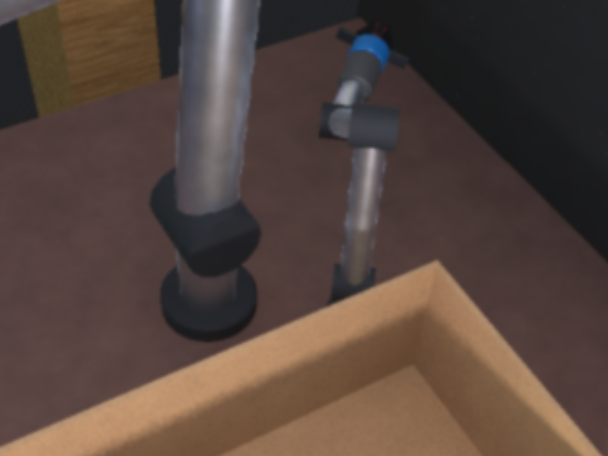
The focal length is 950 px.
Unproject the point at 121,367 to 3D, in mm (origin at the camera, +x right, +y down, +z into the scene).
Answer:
(-254, 194, 1329)

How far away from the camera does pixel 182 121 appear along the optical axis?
1130 mm

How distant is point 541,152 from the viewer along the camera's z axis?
155.6 centimetres

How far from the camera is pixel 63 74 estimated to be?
186.2 centimetres

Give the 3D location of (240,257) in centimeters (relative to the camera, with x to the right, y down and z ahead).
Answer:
(-8.4, 3.9, 127.1)

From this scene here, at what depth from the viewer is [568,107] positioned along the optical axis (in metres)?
1.46

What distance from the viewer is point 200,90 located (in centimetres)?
108.0

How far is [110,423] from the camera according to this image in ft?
3.46

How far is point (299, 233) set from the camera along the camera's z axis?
4.968 ft

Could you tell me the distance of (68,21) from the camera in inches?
68.49

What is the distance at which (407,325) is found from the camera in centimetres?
125.8
